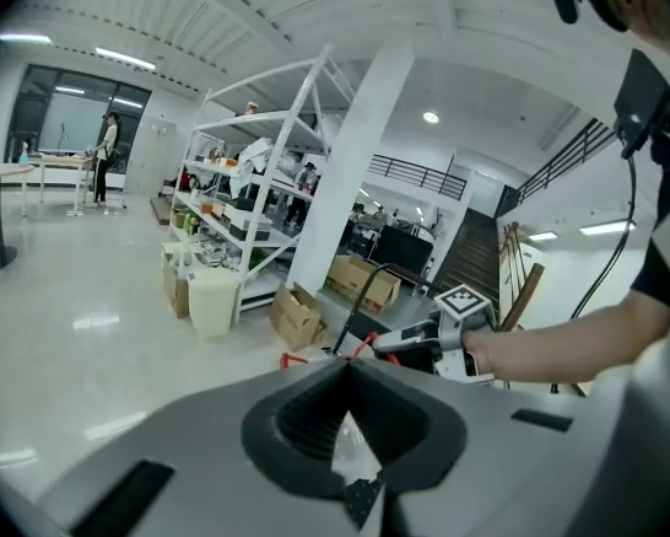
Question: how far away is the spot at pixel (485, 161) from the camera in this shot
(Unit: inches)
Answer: Roughly 203.8 in.

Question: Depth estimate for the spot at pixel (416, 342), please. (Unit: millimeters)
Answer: The spot at pixel (416, 342) sits about 238 mm away.

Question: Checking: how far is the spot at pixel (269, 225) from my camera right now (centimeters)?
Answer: 126.8 cm.

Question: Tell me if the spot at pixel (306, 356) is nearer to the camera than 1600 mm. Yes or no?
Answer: yes

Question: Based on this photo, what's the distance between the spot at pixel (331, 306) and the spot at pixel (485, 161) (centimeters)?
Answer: My estimate is 806.8 cm.

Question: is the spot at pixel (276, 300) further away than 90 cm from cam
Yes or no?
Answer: yes

